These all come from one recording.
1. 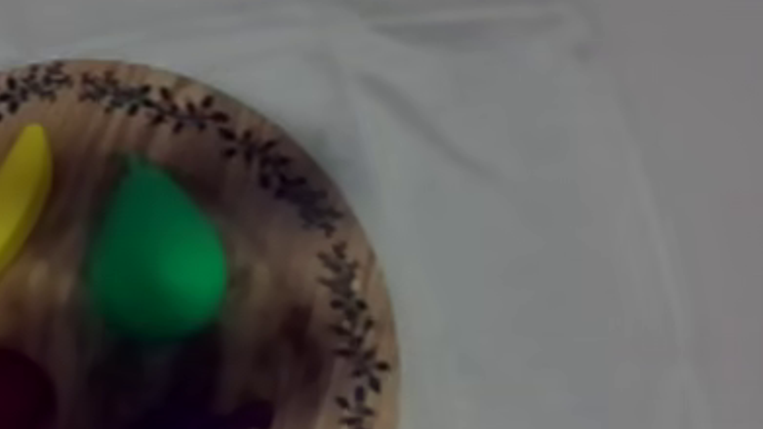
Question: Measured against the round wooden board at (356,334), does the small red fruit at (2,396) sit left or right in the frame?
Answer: Left

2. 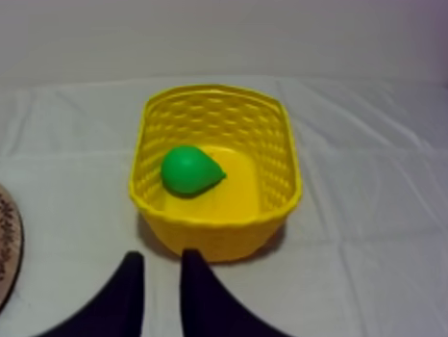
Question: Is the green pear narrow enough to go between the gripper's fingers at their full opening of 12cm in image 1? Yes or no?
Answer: Yes

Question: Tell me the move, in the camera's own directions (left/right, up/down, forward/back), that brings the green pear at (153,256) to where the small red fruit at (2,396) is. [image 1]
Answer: Left: 6.4cm, then down: 5.9cm, then back: 0.9cm

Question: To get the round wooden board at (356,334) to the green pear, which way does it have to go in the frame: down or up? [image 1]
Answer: Up

